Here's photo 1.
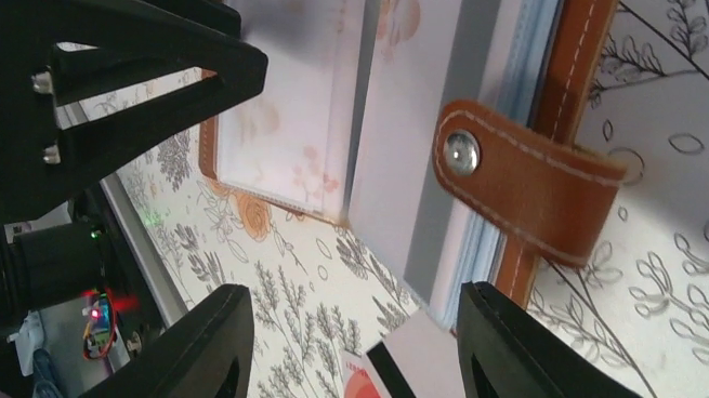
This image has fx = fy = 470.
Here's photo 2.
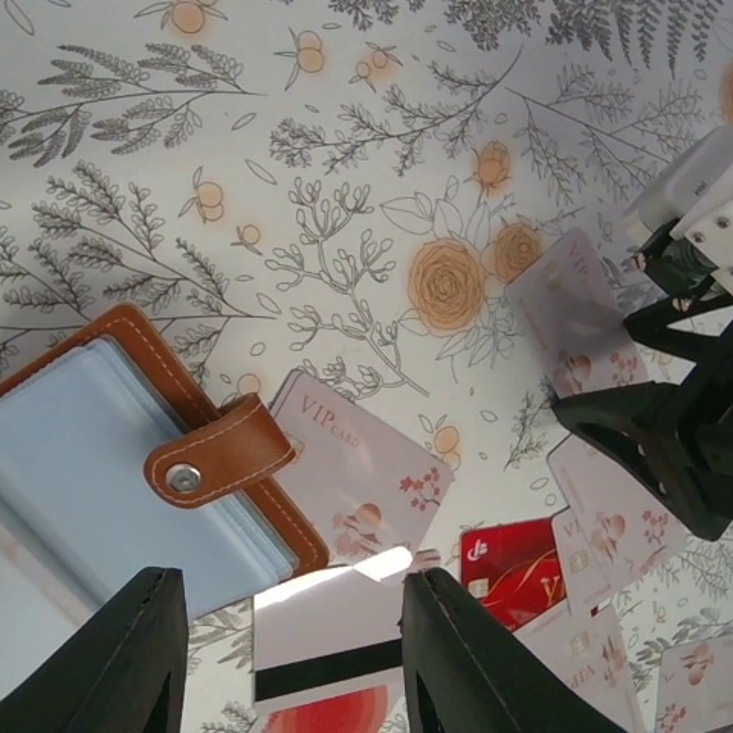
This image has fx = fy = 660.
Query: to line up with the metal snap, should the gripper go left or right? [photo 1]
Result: Right
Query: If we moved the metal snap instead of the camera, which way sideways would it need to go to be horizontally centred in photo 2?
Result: Right
